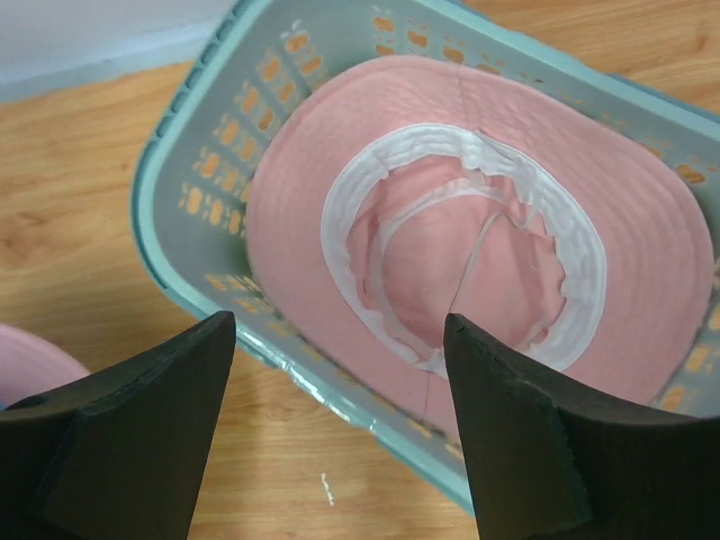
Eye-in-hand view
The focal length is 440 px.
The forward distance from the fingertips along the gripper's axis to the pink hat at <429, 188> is 19.5 centimeters.
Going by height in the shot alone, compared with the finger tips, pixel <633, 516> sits lower.
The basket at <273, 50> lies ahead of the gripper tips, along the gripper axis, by 16.8 centimeters.
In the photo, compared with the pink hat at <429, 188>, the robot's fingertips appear lower.
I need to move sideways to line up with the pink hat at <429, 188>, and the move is 6.5 centimeters to the right.
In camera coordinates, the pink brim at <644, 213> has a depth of 22.7 centimeters.
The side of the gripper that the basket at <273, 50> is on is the left.
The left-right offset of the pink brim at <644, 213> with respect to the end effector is 15.7 centimeters to the right.
